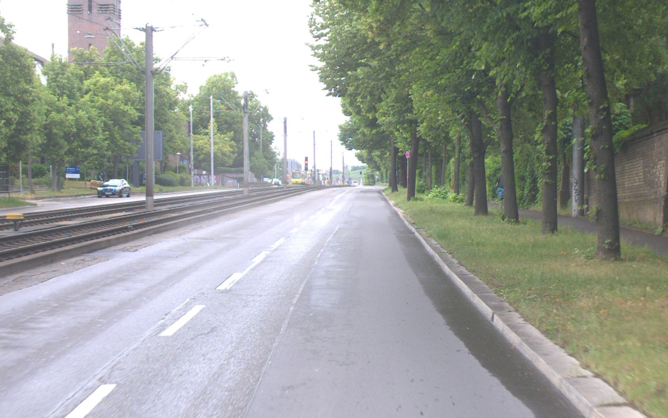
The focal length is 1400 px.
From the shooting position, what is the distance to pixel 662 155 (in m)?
35.1

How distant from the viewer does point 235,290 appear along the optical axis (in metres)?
18.4

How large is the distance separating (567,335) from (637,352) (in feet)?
5.83

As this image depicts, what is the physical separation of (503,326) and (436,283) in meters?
5.69

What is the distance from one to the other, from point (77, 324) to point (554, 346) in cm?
493

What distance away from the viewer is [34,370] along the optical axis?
35.5ft

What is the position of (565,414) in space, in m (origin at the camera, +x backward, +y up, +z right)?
(-9.01, -1.31, 1.48)

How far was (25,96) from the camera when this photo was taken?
73.6 m

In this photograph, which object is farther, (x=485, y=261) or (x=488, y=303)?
(x=485, y=261)

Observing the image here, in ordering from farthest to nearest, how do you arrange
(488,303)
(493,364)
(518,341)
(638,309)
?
(488,303), (638,309), (518,341), (493,364)

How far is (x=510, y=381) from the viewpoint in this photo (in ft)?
34.1

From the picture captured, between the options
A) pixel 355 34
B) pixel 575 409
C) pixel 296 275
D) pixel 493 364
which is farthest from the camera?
pixel 355 34

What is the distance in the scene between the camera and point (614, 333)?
11.7 m

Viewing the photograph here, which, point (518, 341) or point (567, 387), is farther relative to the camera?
point (518, 341)

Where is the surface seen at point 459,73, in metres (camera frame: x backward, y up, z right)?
(-38.31, 3.66, 3.42)

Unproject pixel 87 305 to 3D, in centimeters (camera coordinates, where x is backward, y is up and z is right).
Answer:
(-1600, -109, -280)

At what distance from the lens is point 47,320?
14.4 meters

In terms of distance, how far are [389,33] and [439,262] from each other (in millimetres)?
15412

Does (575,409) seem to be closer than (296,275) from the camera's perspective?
Yes

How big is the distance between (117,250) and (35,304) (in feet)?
36.1

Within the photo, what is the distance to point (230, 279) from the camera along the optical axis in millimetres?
19993

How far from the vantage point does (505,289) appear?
1746cm

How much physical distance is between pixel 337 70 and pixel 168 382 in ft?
113
